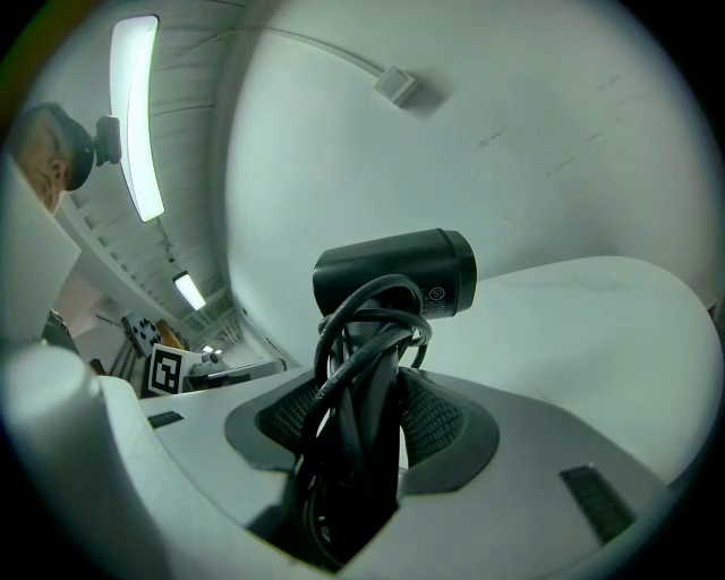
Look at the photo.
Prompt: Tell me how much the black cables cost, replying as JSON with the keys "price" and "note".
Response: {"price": null, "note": "The price of the cables can't be told from the photo."}

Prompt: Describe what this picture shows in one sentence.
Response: A fisheye view shows a dark cylindrical device with bundled black cables on a pale gripper-like frame, with a white wall behind it and a person in a dark cap at the left edge.

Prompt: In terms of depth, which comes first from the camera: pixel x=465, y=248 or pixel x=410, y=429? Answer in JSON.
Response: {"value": "pixel x=410, y=429"}

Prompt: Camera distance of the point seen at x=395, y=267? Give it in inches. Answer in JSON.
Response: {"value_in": 4.8}

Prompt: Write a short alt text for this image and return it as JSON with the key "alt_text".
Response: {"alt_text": "Fisheye view of a black cylinder and looped black cables in a white room with bright ceiling lights"}

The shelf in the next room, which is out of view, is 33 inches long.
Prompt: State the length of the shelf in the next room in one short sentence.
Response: The shelf in the next room is 33 inches long.

